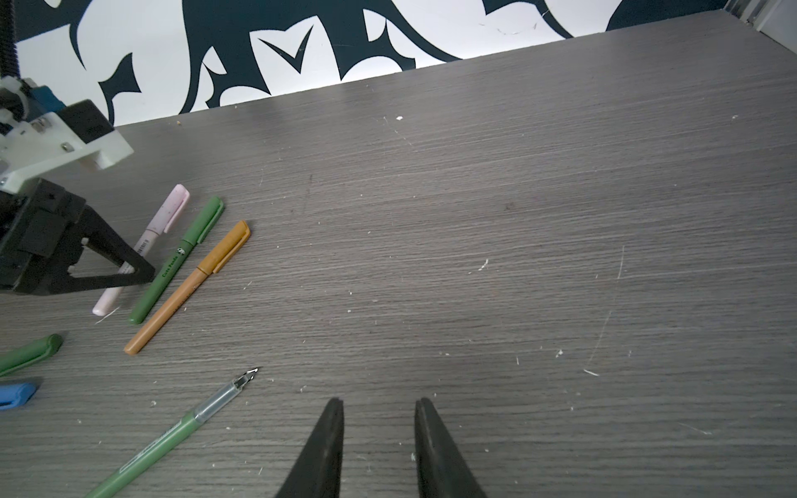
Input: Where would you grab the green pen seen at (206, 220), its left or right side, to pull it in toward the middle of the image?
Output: right
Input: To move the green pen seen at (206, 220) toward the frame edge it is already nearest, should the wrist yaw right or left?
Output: right
